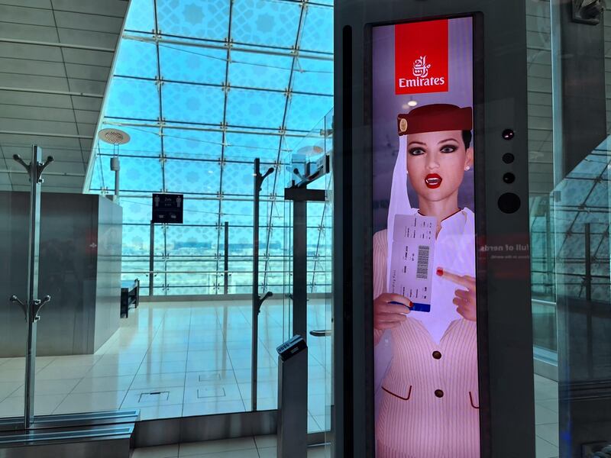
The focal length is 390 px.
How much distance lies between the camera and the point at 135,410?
2.99 m

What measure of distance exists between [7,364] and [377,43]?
459 cm

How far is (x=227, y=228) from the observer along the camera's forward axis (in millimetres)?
5738

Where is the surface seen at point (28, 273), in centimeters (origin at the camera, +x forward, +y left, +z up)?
(294, 207, -33)

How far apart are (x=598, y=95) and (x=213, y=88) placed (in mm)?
11888

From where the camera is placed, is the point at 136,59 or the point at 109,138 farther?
the point at 136,59

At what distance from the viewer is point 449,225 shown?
0.87m

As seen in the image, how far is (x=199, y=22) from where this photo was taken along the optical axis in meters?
10.5

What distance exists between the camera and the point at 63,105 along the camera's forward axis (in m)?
9.14

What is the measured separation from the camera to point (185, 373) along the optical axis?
157 inches

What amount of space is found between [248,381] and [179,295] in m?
4.34

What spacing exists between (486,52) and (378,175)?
0.36m

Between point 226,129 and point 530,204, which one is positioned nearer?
point 530,204

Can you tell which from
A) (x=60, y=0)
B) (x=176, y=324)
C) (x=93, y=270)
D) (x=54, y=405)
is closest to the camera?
(x=54, y=405)

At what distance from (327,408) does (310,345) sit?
9.02 ft

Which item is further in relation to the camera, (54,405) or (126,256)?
(126,256)

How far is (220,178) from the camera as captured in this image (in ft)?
34.3

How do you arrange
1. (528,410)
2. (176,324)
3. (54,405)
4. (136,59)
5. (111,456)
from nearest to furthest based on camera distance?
(528,410), (111,456), (54,405), (176,324), (136,59)

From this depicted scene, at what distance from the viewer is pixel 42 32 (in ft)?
27.3

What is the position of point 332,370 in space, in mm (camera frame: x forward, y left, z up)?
(978, -67, -353)

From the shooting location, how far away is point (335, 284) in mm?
908

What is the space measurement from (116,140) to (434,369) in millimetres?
5889

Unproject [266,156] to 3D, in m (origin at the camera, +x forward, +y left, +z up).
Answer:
(4.36, 0.43, 0.80)
